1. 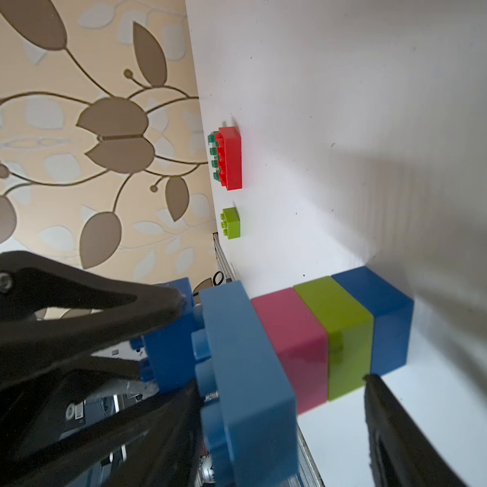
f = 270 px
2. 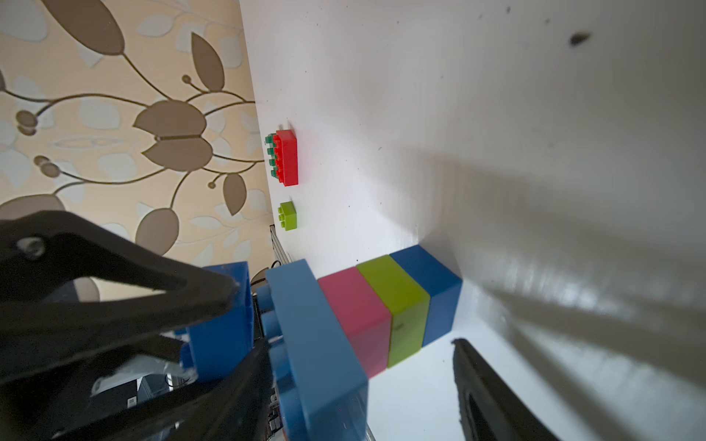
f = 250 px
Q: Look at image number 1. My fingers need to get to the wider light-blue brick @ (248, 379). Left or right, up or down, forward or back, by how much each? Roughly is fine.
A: 8 millimeters left, 25 millimeters up and 13 millimeters back
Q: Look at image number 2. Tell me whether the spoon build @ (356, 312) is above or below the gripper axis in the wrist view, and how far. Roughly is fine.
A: 20 millimeters up
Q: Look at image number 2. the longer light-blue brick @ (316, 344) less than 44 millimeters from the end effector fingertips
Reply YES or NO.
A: YES
